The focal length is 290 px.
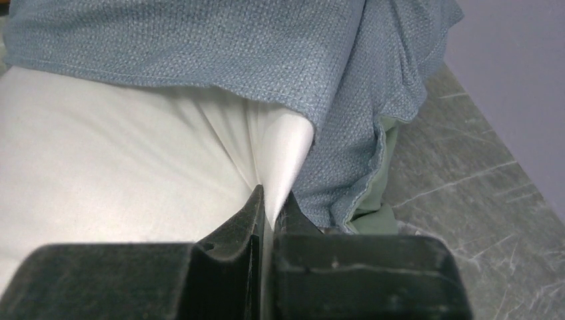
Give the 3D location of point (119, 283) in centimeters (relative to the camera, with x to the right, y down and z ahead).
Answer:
(-1.8, 1.3, 3.1)

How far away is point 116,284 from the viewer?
0.030 metres

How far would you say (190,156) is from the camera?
0.572 feet

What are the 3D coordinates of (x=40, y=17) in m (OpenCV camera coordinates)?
(-0.147, -0.084, 0.170)

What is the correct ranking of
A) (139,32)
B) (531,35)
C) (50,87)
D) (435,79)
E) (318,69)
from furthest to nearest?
(435,79) > (531,35) > (50,87) > (139,32) > (318,69)

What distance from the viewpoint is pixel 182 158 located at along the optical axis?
6.87 inches

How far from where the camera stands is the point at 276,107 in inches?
5.05

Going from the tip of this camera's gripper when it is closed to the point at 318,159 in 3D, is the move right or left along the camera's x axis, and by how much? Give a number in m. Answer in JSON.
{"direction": "right", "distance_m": 0.022}

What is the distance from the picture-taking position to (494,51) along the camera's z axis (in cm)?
46.8

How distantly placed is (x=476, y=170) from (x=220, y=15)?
0.506 m

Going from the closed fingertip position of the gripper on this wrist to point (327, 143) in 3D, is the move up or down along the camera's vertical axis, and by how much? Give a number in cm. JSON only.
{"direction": "up", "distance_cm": 2.7}

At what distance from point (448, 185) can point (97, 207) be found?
0.486 m

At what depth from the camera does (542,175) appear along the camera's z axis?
1.627 ft

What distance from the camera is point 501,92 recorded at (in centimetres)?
48.9

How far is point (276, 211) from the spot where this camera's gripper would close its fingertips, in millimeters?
42

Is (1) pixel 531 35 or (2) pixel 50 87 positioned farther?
(1) pixel 531 35

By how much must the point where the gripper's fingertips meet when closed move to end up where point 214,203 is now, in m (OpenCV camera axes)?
(-0.037, 0.007, 0.019)

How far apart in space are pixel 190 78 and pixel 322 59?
0.067 metres

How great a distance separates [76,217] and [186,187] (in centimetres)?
6.7

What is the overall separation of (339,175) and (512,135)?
1.691 feet

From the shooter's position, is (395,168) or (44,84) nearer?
(44,84)

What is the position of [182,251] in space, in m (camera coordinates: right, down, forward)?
(-0.012, 0.011, 0.033)

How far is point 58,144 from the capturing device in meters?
0.176

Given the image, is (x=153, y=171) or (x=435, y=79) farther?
(x=435, y=79)

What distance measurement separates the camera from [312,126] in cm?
12.6

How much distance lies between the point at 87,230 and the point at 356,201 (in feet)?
0.514

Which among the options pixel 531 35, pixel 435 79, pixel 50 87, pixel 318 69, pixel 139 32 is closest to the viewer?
pixel 318 69
